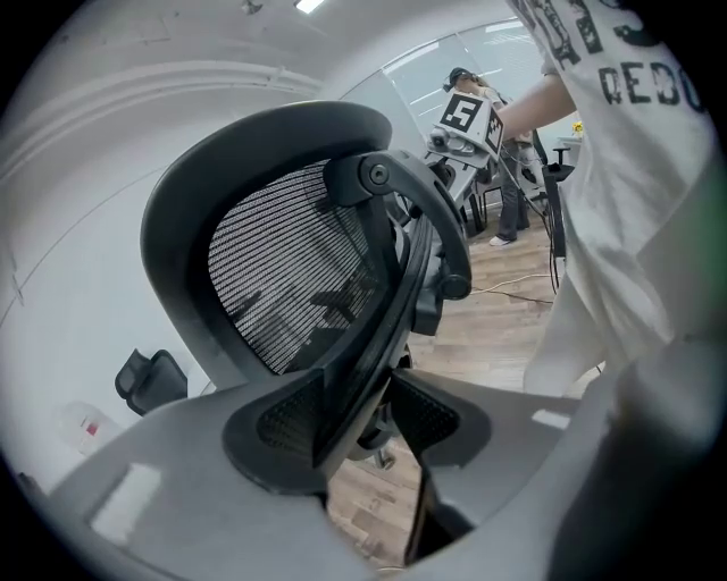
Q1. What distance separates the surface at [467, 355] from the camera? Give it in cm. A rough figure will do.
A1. 86 cm

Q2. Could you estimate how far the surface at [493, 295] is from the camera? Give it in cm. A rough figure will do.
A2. 105 cm

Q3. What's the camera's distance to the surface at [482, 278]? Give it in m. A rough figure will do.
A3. 1.22 m

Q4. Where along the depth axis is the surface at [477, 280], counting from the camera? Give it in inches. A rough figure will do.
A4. 49 in

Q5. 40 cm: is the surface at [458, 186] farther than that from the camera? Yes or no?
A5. No

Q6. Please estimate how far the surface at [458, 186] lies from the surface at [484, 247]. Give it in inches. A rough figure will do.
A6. 68 in

